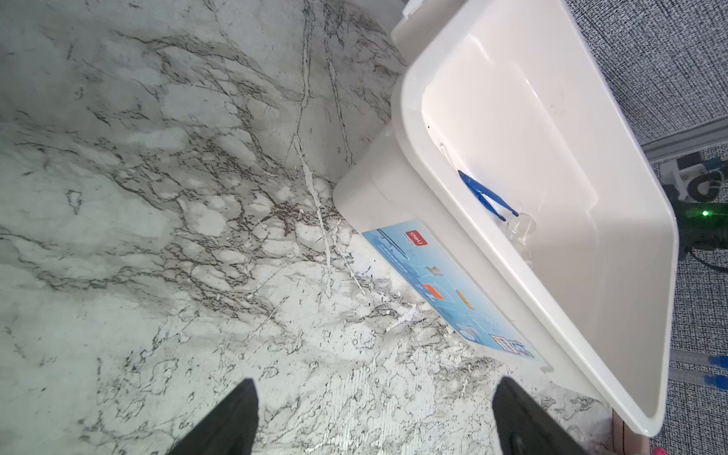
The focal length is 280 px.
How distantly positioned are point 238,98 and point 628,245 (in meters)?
0.455

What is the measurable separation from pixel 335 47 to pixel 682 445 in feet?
3.018

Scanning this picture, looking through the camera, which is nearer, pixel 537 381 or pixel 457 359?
pixel 457 359

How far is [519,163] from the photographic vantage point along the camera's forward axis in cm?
36.4

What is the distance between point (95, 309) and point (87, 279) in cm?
2.1

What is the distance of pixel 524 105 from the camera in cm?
30.9

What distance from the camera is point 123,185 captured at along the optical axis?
0.222 meters

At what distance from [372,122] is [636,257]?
336mm

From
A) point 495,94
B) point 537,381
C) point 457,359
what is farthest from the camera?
point 537,381

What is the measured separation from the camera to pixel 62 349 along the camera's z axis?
0.194 metres

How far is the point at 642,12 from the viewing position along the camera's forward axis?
0.413 metres

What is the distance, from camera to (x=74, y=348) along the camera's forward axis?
0.196m

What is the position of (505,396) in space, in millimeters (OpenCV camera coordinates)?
(43, 48, 83)

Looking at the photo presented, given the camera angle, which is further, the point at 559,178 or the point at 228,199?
the point at 559,178

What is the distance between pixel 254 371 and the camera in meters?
0.242

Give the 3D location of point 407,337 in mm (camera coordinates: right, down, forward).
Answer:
(50, 117, 317)

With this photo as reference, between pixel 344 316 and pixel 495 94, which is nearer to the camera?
pixel 344 316

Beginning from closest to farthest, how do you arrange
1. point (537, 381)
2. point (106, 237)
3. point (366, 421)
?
point (106, 237)
point (366, 421)
point (537, 381)

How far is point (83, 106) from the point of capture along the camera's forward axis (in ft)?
0.718

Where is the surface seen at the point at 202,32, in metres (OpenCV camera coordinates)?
(-0.146, -0.164, 0.266)

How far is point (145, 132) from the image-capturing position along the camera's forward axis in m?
0.234

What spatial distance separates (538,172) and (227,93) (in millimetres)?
367

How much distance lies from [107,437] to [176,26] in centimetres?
30.2
